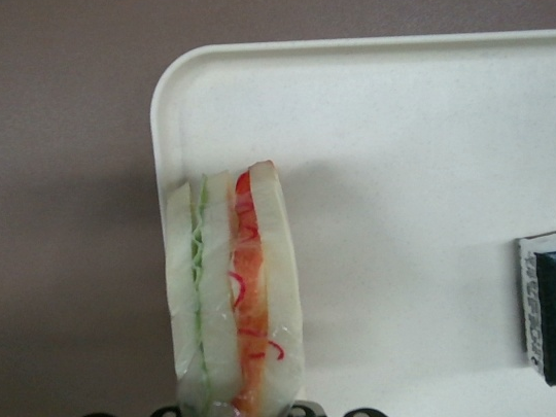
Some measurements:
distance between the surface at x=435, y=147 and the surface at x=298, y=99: 2.9 in
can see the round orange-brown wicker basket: No
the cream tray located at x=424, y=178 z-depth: 8.0 in
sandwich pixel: x=234, y=282
